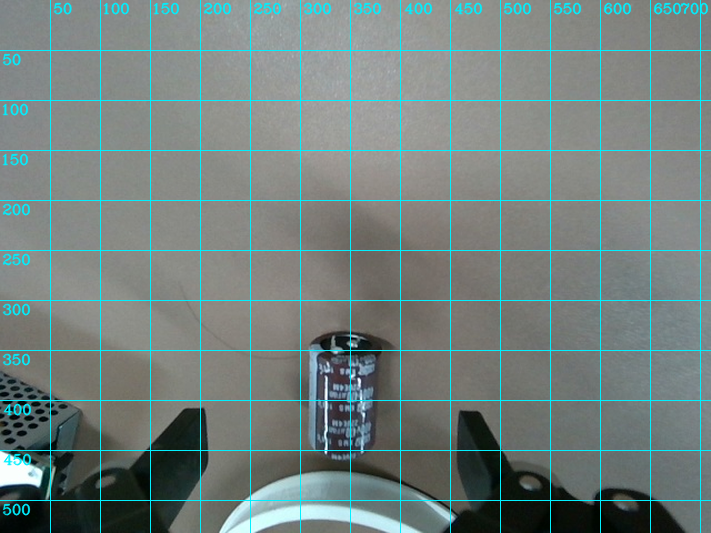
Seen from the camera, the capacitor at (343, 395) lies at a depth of 17 centimeters.
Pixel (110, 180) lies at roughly 19 centimeters from the camera.
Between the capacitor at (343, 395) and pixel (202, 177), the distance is 11 centimeters.
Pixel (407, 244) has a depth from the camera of 18 centimeters.
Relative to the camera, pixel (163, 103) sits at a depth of 18 centimeters.
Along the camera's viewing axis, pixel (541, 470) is 20 centimeters out.
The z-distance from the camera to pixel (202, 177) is 19 centimeters.
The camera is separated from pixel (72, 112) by 19 centimeters.
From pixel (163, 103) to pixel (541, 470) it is 23 centimeters.
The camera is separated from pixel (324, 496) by 20 centimeters.
